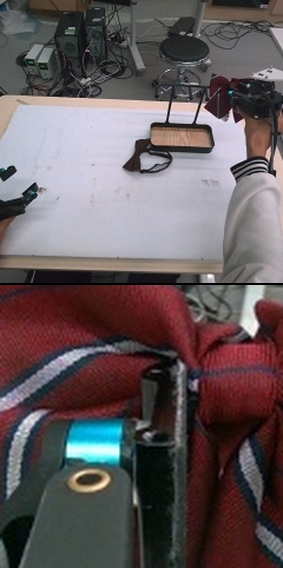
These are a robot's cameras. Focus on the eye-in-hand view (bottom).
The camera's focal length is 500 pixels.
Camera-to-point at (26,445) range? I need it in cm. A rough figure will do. 10
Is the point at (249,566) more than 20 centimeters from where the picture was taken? Nope
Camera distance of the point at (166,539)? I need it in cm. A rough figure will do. 8
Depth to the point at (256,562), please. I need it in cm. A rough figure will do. 10
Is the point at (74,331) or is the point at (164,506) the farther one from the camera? point at (74,331)
